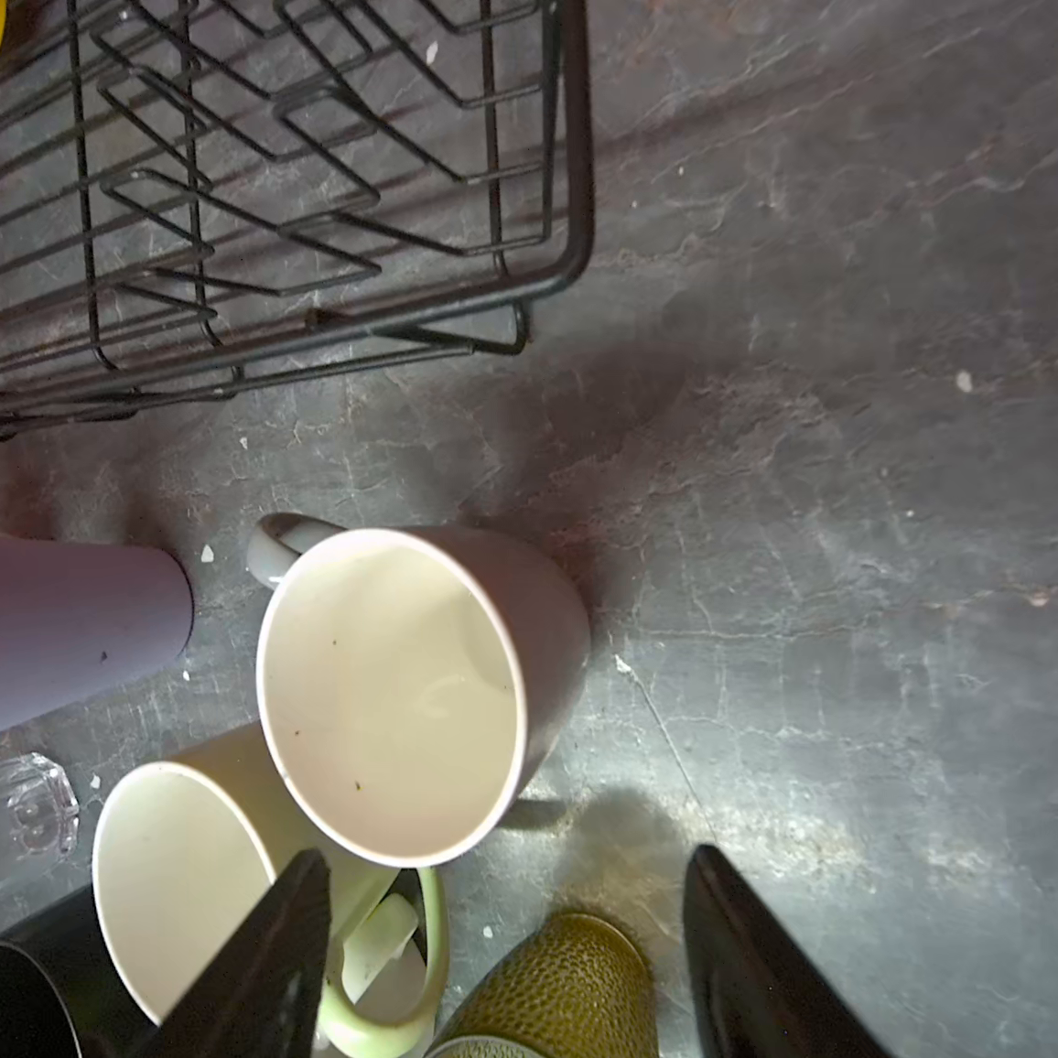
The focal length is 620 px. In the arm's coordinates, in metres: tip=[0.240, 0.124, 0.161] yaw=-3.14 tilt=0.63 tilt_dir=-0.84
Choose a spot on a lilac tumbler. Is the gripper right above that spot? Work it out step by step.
Lilac tumbler: pixel (11, 619)
Going straight down, the gripper lands at: (667, 676)
Error right in the image ≈ -0.231 m
Error up in the image ≈ 0.019 m
Image right, in the arm's axes = (cos(yaw), sin(yaw)) = (cos(-3.14), sin(-3.14)) = (-1.000, -0.002)
Image up, in the arm's axes = (-sin(yaw), cos(yaw)) = (0.002, -1.000)
Move = error right × image right + error up × image up = -0.231 × (-1.000, -0.002) + 0.019 × (0.002, -1.000) = (0.231, -0.019) m
New position = tip + move = (0.240, 0.124) + (0.231, -0.019) = (0.471, 0.105) m
Distance to move = √(0.231² + (-0.019)²) = 0.232 m
Lined up (within 0.02 m)? 0.232 ≥ 0.02, so no
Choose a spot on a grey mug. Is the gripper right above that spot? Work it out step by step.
Grey mug: pixel (391, 694)
Going straight down, the gripper lands at: (667, 676)
Error right in the image ≈ -0.083 m
Error up in the image ≈ -0.002 m
Image right, in the arm's axes = (cos(yaw), sin(yaw)) = (cos(-3.14), sin(-3.14)) = (-1.000, -0.002)
Image up, in the arm's axes = (-sin(yaw), cos(yaw)) = (0.002, -1.000)
Move = error right × image right + error up × image up = -0.083 × (-1.000, -0.002) + (-0.002) × (0.002, -1.000) = (0.083, 0.002) m
New position = tip + move = (0.240, 0.124) + (0.083, 0.002) = (0.323, 0.126) m
Distance to move = √(0.083² + 0.002²) = 0.083 m
Lined up (within 0.02 m)? 0.083 ≥ 0.02, so no
